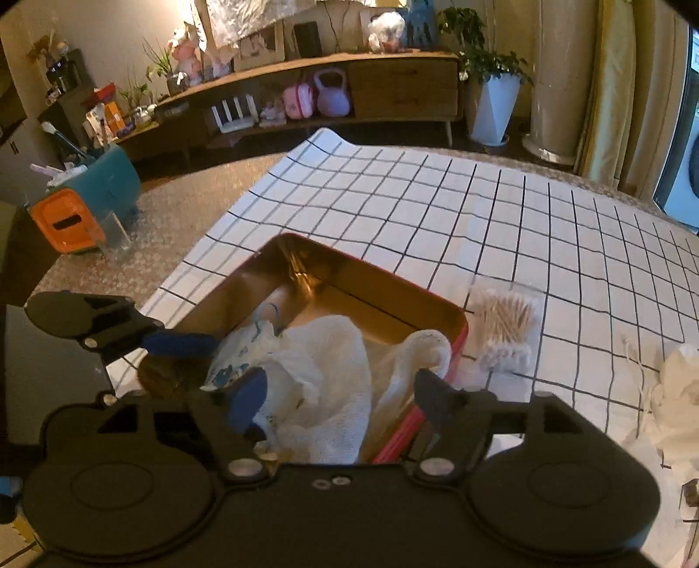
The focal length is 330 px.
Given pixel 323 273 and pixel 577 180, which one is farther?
pixel 577 180

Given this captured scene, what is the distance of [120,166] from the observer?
0.428 m

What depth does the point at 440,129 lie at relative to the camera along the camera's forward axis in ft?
4.849

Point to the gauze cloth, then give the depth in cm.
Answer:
[332, 363], 19.2 cm

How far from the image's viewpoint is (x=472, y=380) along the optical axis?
23.4cm

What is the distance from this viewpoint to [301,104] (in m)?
1.420

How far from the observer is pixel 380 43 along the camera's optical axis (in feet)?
3.861

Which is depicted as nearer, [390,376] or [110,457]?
[110,457]

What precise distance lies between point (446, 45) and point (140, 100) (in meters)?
2.004

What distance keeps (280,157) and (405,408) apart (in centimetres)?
48.7

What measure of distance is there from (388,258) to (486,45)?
5.083 ft

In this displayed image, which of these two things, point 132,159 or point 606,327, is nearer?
point 606,327

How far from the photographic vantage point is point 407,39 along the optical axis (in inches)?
48.44

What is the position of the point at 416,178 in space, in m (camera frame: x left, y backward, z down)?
(-0.101, -0.423, -0.167)

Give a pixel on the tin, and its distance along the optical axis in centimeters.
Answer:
(393, 291), 24.4 centimeters

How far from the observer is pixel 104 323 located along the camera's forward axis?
15.3cm

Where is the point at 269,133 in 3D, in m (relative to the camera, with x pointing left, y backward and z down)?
(0.445, -1.743, -0.986)

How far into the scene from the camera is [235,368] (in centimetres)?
23.6

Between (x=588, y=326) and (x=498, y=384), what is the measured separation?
11.5 cm

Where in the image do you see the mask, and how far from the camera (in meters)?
(238, 354), 0.247 meters
